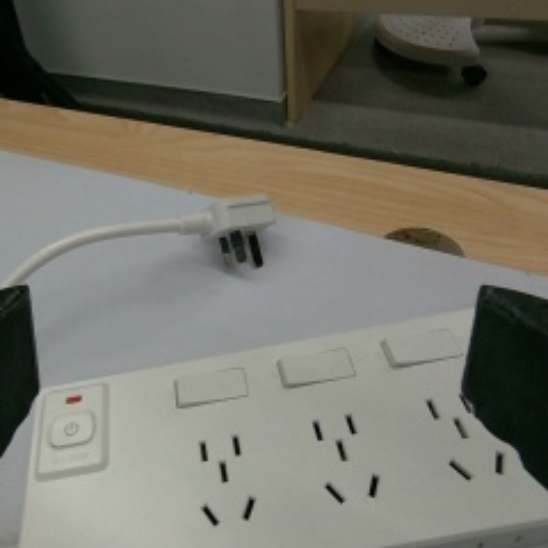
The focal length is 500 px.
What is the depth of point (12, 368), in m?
0.082
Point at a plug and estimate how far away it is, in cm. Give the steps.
Location: (240, 215)
Opposite edges: (239, 197), (239, 261)
Span in pixels = 261 − 197 = 64 px
Physical span ≈ 3.4 cm
Distance = focal length × physical span / span in pixels = 500 × 3.4 / 64 = 26.6 cm
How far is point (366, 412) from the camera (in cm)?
18.9
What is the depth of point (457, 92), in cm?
151.5
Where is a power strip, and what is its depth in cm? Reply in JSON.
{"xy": [311, 441], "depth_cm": 18.4}
